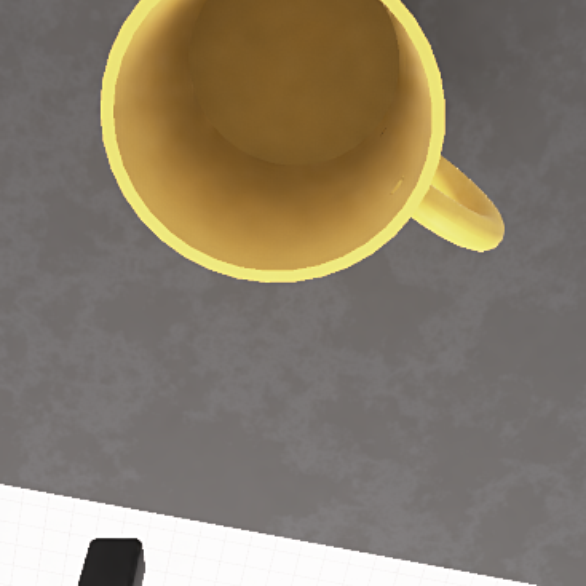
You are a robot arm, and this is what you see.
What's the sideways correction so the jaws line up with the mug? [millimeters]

Left by 22 mm.

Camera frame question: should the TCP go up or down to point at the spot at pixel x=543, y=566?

Down.

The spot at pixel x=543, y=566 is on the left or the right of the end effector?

Right.

